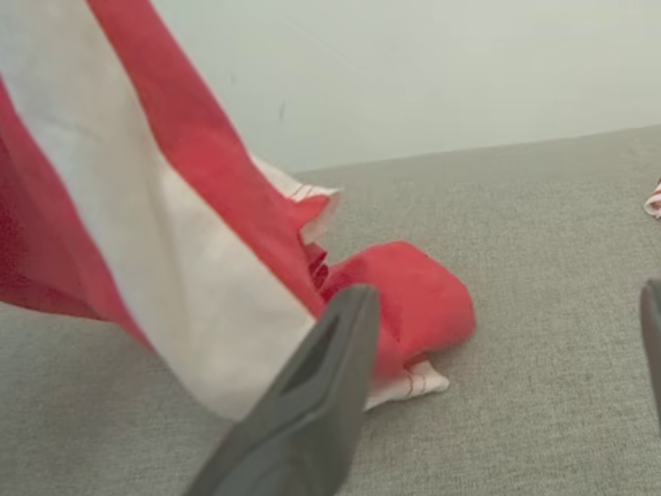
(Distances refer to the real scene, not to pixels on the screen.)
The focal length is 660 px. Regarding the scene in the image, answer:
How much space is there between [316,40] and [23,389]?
41.0 centimetres

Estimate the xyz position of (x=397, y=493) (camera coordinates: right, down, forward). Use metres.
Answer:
(0.020, 0.079, 0.212)

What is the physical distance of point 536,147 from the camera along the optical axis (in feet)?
1.437

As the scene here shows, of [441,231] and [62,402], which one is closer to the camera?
[62,402]

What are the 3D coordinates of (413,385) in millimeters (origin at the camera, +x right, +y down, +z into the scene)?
(30, 51, 246)

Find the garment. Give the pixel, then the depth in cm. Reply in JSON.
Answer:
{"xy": [10, 47], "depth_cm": 15.9}

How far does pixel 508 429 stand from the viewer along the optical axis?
221mm

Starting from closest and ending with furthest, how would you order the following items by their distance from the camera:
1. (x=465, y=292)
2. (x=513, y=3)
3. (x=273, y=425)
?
(x=273, y=425)
(x=465, y=292)
(x=513, y=3)

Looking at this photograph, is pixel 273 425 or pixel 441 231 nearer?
pixel 273 425

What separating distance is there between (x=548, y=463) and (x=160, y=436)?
0.465 feet

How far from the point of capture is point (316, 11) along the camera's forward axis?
61.1cm

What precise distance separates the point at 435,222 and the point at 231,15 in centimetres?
34.9

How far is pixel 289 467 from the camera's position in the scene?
82mm

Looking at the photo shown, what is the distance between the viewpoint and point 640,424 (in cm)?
20.6

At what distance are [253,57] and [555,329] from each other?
0.457 metres

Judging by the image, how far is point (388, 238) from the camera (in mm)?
355

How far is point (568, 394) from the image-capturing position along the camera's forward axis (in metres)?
0.226

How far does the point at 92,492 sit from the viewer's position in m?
0.249
